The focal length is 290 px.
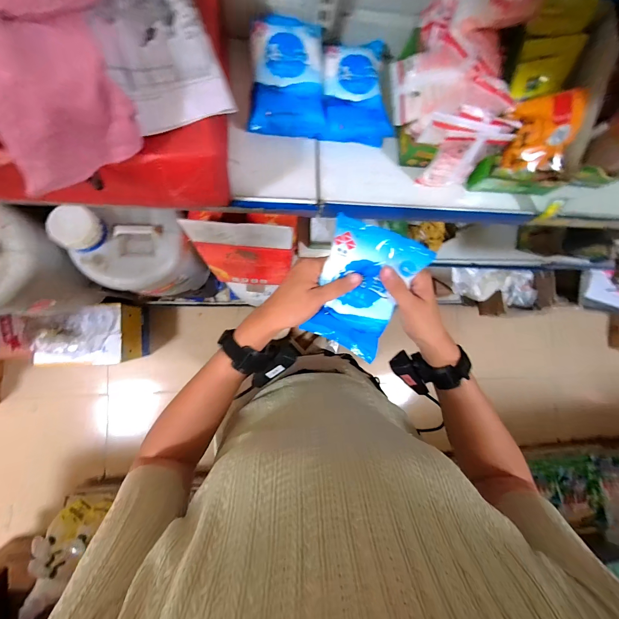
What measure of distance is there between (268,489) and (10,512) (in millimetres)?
1799

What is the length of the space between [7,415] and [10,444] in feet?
0.441

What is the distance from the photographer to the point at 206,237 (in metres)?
0.593

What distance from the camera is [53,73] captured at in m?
0.248

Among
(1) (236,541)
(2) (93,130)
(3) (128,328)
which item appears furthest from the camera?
(3) (128,328)

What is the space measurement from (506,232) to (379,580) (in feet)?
3.537

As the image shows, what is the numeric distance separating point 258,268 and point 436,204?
0.425 meters

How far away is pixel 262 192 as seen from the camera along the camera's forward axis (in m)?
0.502

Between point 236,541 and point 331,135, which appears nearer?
point 236,541

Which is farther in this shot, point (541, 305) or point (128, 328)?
point (541, 305)

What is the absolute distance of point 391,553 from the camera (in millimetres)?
204

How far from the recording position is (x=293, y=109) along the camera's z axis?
1.499 feet

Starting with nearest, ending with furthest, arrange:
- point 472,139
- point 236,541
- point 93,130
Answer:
point 236,541
point 93,130
point 472,139

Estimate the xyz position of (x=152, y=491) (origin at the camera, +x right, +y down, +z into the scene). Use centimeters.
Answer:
(-15.8, 18.4, 29.5)

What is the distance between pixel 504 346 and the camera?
5.455 feet

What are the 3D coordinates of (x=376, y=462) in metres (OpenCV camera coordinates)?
(0.061, 0.141, 0.268)

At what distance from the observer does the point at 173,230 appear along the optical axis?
2.330ft

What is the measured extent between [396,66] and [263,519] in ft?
2.033

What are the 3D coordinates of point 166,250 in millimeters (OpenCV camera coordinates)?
(-351, -144, 717)

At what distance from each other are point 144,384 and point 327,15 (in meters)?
1.527

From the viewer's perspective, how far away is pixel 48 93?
0.249 m

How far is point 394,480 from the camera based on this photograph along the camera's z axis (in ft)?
0.835

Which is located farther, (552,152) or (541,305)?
(541,305)
